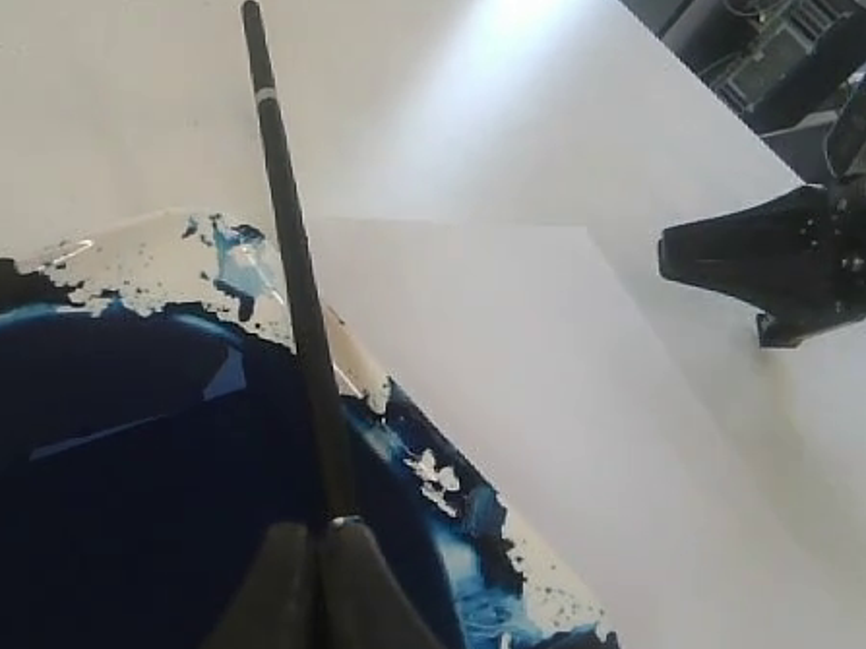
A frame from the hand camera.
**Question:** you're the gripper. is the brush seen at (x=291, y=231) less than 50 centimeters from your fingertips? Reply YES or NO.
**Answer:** YES

